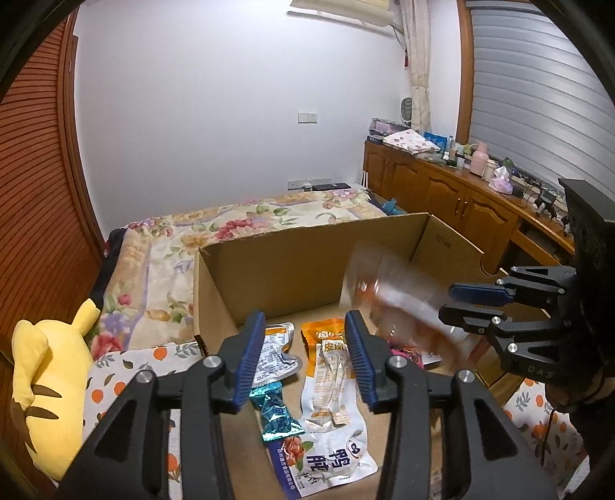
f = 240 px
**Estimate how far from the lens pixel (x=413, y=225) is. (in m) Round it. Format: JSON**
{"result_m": 0.3}

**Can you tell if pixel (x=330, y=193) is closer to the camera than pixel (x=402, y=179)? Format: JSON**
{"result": true}

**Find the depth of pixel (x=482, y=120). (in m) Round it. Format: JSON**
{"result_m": 1.2}

